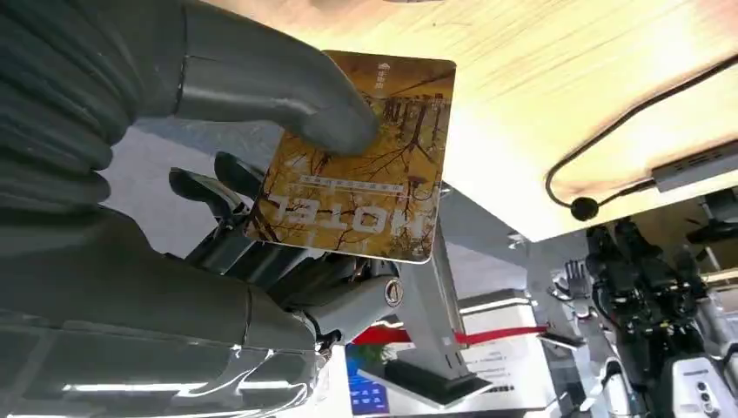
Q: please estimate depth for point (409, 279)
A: Approximately 1411 millimetres.
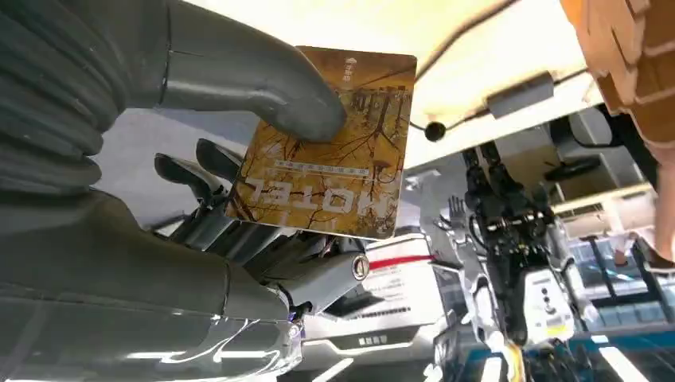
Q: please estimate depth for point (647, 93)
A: Approximately 165 millimetres.
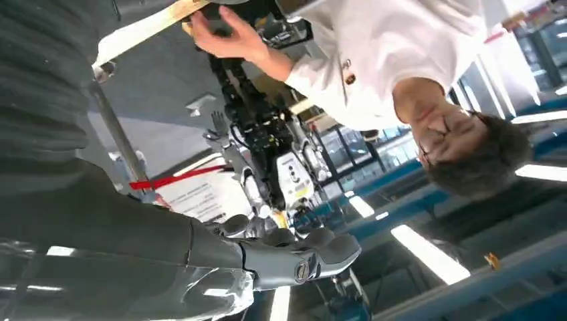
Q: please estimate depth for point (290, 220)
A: Approximately 2238 millimetres.
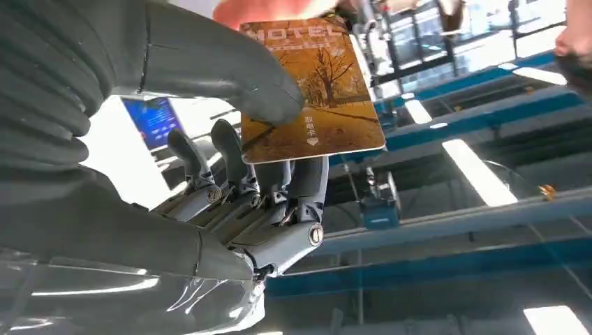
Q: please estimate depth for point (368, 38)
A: Approximately 2029 millimetres.
